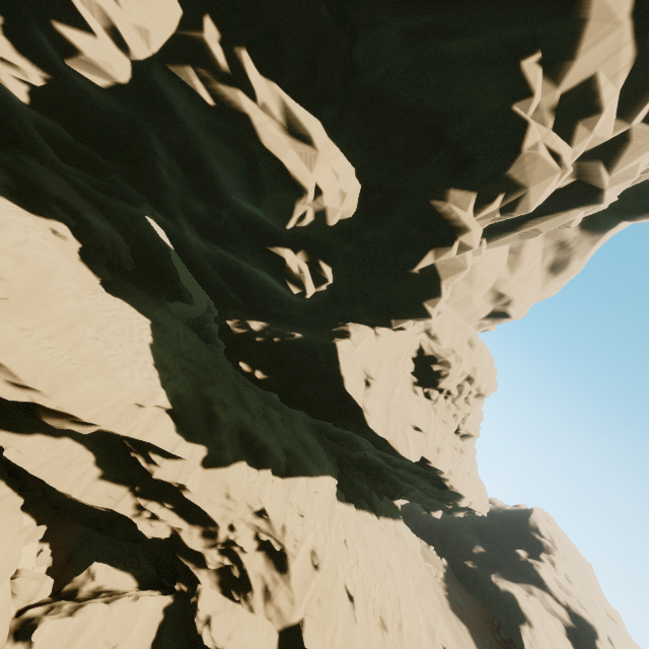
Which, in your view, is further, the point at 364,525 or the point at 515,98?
the point at 364,525

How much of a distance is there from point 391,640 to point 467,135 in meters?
22.6

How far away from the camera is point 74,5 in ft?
26.5

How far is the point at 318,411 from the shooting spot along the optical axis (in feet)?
45.1

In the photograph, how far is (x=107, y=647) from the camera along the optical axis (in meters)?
9.95

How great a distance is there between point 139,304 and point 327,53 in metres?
13.5

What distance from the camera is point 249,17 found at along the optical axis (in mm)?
10922

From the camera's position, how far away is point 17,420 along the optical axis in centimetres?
1014

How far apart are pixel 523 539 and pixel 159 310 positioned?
246 ft

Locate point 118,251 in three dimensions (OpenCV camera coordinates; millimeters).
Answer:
(-9748, -3425, 15328)

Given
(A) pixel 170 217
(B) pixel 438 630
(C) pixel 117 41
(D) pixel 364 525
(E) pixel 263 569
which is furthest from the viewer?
(B) pixel 438 630

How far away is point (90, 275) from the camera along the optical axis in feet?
44.5

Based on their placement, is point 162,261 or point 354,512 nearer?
point 162,261

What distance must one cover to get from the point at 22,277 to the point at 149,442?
6579mm

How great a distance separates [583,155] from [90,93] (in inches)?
755

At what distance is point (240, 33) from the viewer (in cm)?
1054

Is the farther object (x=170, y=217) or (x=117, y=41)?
(x=170, y=217)

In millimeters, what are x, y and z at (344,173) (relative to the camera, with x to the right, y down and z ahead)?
(676, -5148, 11094)

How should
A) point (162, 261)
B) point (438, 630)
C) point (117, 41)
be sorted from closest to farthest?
point (117, 41) < point (162, 261) < point (438, 630)

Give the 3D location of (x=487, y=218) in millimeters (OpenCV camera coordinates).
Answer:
(7625, -4965, 15203)

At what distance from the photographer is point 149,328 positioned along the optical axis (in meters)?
15.6

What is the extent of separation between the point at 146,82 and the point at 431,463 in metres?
19.3

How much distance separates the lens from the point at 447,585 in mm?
49844
